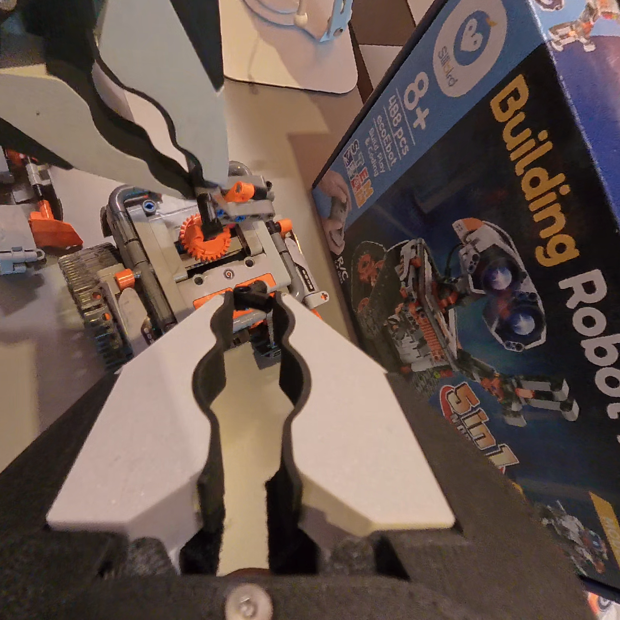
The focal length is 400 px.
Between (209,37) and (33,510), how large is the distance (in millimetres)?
128

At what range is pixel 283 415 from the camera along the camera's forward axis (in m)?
0.332

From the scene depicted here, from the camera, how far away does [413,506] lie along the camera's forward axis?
0.220ft

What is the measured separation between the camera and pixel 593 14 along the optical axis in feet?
0.697

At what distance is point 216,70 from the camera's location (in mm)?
128

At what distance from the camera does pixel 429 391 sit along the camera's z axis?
0.300m

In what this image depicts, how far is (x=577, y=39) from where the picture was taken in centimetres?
20.4

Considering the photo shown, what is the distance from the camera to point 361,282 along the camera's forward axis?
354 mm

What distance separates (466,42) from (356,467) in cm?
23.8

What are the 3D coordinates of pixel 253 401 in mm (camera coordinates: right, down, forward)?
(-49, 78, 324)

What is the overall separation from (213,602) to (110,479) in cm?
2.9

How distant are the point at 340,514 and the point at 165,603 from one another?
3.1cm

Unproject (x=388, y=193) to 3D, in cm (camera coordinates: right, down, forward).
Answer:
(5.2, -8.1, 30.2)

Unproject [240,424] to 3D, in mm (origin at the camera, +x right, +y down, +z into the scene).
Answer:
(-59, 96, 314)

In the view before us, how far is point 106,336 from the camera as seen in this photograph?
22.3cm

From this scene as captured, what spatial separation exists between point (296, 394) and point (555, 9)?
0.214m

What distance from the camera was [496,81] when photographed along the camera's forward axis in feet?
0.718
